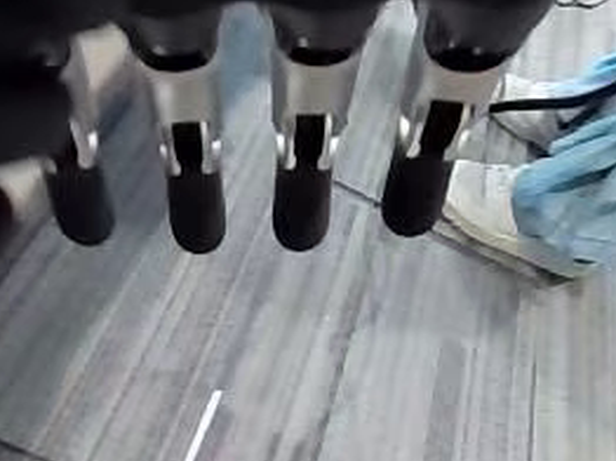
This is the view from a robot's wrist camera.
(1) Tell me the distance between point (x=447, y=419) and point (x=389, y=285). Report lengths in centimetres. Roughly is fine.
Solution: Looks like 17 cm.
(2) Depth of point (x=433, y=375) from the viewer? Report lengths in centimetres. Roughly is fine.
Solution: 74 cm or so.
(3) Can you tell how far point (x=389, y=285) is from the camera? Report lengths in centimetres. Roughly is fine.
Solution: Around 81 cm.
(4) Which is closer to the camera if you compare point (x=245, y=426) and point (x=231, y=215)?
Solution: Point (x=245, y=426).
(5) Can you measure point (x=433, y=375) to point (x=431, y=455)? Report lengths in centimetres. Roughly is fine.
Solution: 10 cm or so.
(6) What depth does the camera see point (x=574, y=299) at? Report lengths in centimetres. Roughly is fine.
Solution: Somewhere near 91 cm.
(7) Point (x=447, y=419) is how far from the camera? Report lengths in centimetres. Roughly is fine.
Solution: It's about 70 cm away.
